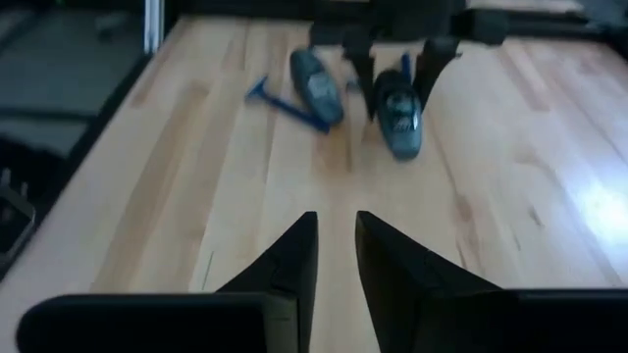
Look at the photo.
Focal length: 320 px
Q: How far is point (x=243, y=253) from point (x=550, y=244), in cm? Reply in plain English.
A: The segment joining point (x=243, y=253) and point (x=550, y=244) has a length of 27.1 cm.
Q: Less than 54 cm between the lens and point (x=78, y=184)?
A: yes
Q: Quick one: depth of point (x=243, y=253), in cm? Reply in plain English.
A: The distance between the lens and point (x=243, y=253) is 26.4 cm.
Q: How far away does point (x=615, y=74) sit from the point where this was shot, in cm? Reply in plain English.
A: The estimated depth of point (x=615, y=74) from the camera is 47.7 cm.
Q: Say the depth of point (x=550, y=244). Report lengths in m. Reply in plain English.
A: From the viewpoint of this photo, point (x=550, y=244) is 0.282 m away.
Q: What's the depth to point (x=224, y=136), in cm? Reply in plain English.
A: Seen from the camera, point (x=224, y=136) lies at a depth of 35.2 cm.
